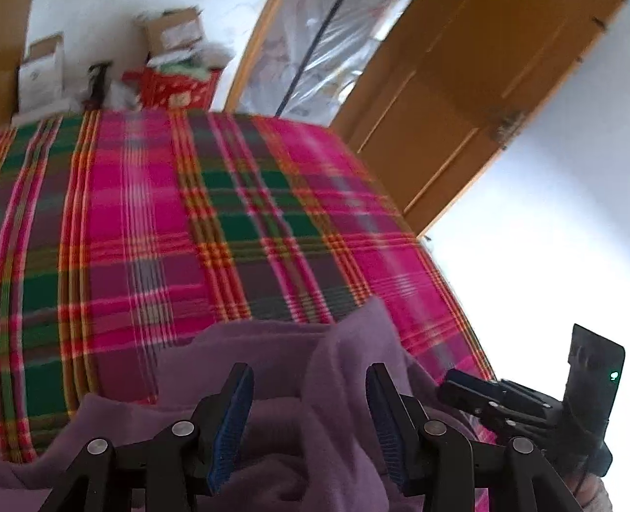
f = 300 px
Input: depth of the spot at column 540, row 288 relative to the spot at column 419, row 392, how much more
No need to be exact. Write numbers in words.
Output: nine hundred twenty millimetres
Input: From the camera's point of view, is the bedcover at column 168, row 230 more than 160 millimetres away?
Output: yes
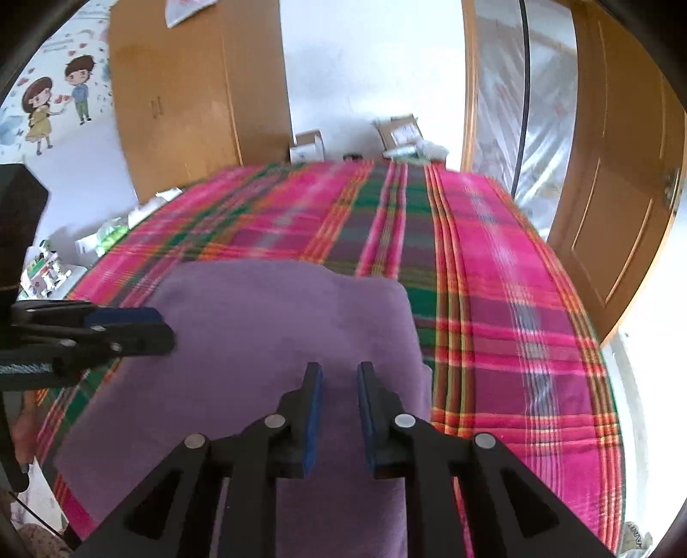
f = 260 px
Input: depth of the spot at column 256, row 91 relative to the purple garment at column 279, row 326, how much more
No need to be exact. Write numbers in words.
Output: seven hundred one millimetres
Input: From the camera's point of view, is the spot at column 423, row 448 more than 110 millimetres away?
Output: no
